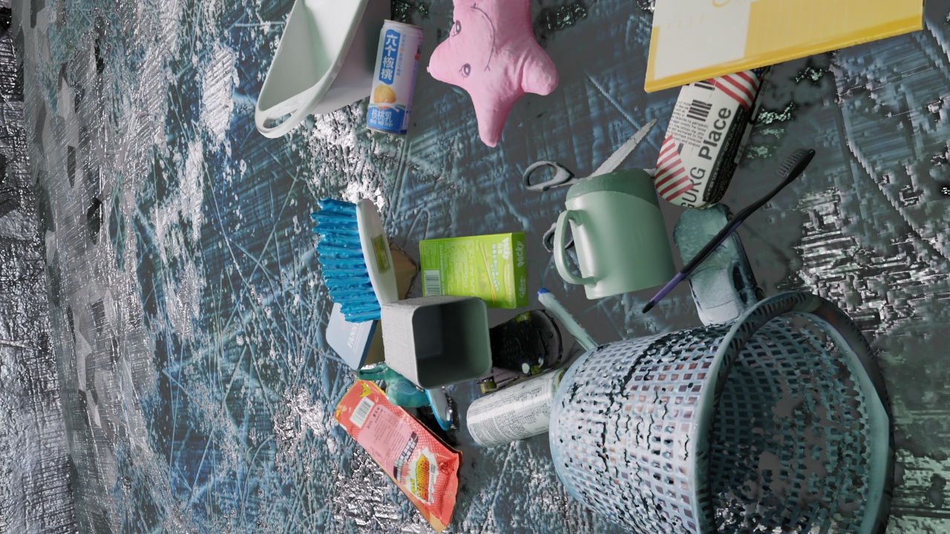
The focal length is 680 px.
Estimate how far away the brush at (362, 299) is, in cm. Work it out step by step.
Edges: (360, 199), (447, 431)
Real span across the view ≈ 30.5 cm
Apparent span = sqrt((447 - 360)^2 + (431 - 199)^2) = 248 px
Depth = focal length * real span / apparent span = 680 * 30.5 / 248 = 83.6 cm
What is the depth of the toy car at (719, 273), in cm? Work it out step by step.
Edges: (693, 208), (730, 321)
Real span across the view ≈ 10.4 cm
Apparent span = sqrt((730 - 693)^2 + (321 - 208)^2) = 119 px
Depth = focal length * real span / apparent span = 680 * 10.4 / 119 = 59.4 cm
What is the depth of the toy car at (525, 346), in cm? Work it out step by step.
Edges: (478, 382), (563, 350)
Real span across the view ≈ 10.1 cm
Apparent span = sqrt((563 - 478)^2 + (382 - 350)^2) = 91 px
Depth = focal length * real span / apparent span = 680 * 10.1 / 91 = 75.5 cm
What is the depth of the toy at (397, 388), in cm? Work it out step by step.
Edges: (366, 366), (423, 406)
Real span across the view ≈ 9.2 cm
Apparent span = sqrt((423 - 366)^2 + (406 - 366)^2) = 70 px
Depth = focal length * real span / apparent span = 680 * 9.2 / 70 = 89.4 cm
